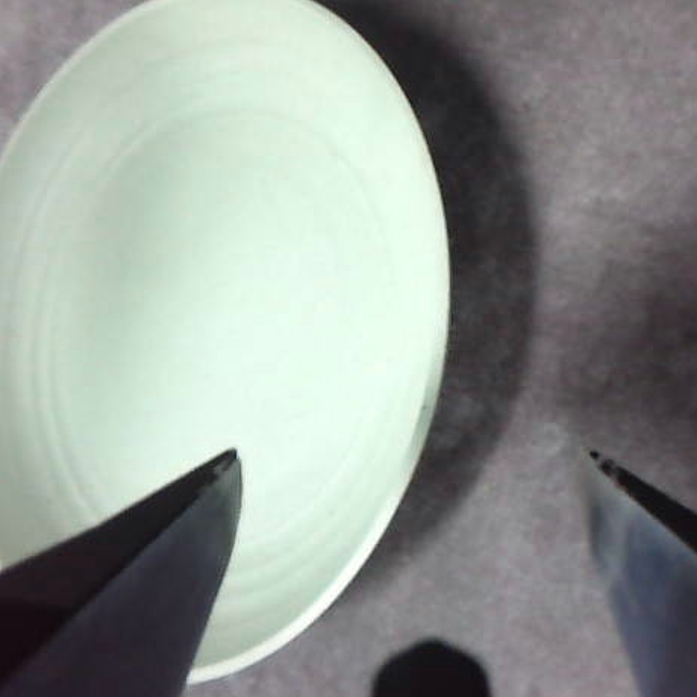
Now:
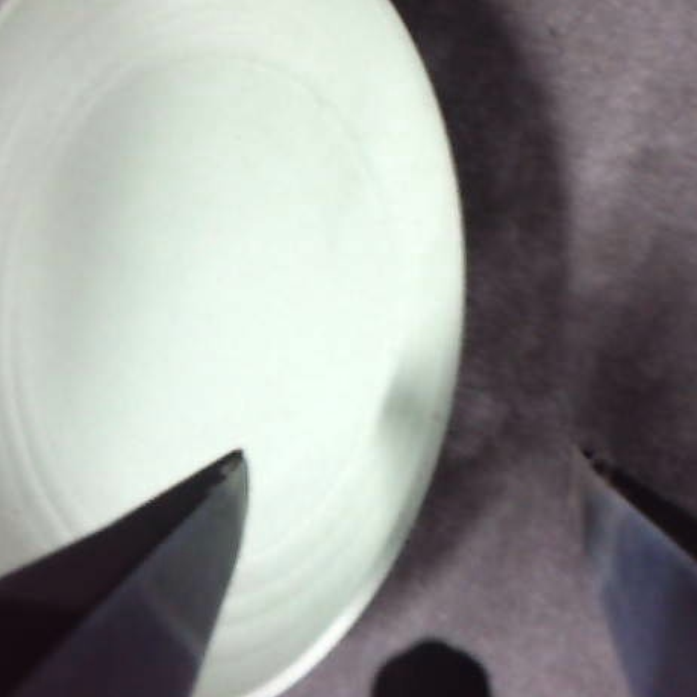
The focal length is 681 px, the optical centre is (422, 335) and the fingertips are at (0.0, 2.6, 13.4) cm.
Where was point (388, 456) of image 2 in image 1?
[384, 446]
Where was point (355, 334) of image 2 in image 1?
[357, 345]
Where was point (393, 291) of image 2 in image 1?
[390, 309]
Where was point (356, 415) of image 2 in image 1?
[357, 414]
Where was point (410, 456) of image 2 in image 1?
[403, 445]
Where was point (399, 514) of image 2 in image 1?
[391, 495]
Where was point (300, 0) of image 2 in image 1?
[320, 71]
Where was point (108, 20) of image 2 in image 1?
[153, 79]
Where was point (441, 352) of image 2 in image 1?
[429, 357]
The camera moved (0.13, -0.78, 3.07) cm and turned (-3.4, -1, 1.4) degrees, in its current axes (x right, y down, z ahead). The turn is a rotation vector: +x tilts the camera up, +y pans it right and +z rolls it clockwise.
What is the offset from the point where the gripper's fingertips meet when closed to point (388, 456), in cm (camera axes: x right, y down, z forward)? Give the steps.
Match in image 1: (384, 446)
Lens distortion: small
Corrected for the turn = (384, 446) rotated by (3.4, 1, -1.4) degrees = (398, 406)
Parallax in y = 406 - 456 = -50 px
Pixels from centre = 406 - 335 = 71 px
Depth = (focal length * move down - pixels from centre * move ahead) / parallax = (681 * (-0.78) - 71 * 3.07) / (-50) = (-531.18 - 217.97) / (-50) = -749.15 / (-50) = 15.0 cm
Right of the camera = (x - centre x) * depth / focal length = (388 - 422) * 15.0 / 681 = -0.7 cm
Down from the camera = (y - centre y) * depth / focal length = (456 - 335) * 15.0 / 681 = 2.7 cm
From the fingertips = (right, down, depth) - fingertips = (-0.7, 2.7, 15.0) - (0.0, 2.6, 13.4) = (-0.7, 0.1, 1.6) cm
If I closed now, would that point be between the fingertips? maybe
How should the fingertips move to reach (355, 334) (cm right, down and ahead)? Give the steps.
Match in image 1: (357, 345)
Lens distortion: small
Corrected for the turn = (357, 345) rotated by (3.4, 1, -1.4) degrees = (369, 306)
Parallax in y = 306 - 334 = -28 px
Pixels from centre = 306 - 335 = -29 px
Depth = (focal length * move down - pixels from centre * move ahead) / parallax = (681 * (-0.78) - (-29) * 3.07) / (-28) = (-531.18 - (-89.03)) / (-28) = -442.15 / (-28) = 15.8 cm
Right of the camera = (x - centre x) * depth / focal length = (355 - 422) * 15.8 / 681 = -1.6 cm
Down from the camera = (y - centre y) * depth / focal length = (334 - 335) * 15.8 / 681 = 0.0 cm
From the fingertips = (right, down, depth) - fingertips = (-1.6, 0.0, 15.8) - (0.0, 2.6, 13.4) = (-1.6, -2.6, 2.4) cm
If I closed now, would that point be between the fingertips? no
